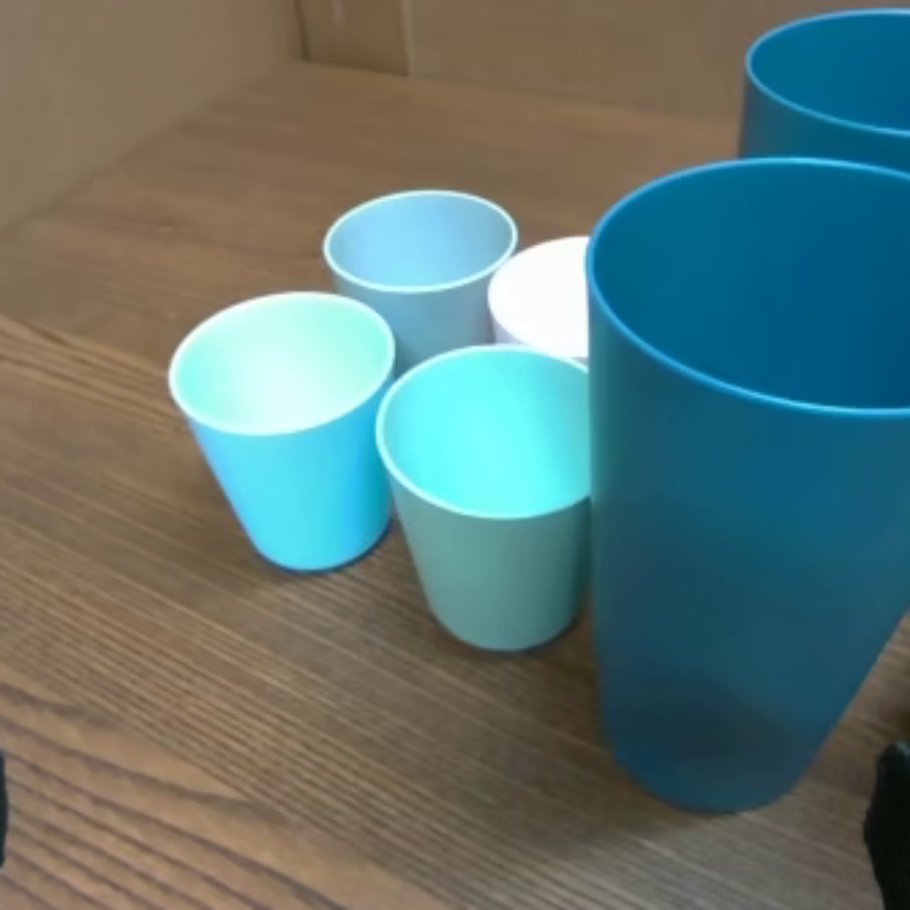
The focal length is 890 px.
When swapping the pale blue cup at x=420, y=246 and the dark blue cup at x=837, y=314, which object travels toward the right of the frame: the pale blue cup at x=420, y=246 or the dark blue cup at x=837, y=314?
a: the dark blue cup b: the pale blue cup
b
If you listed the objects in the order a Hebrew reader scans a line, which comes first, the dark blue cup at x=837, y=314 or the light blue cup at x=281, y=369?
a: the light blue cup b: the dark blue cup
b
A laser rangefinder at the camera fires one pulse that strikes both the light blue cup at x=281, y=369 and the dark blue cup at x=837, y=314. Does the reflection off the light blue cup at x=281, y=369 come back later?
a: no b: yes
b
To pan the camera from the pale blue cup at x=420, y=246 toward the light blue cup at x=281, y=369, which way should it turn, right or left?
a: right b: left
b
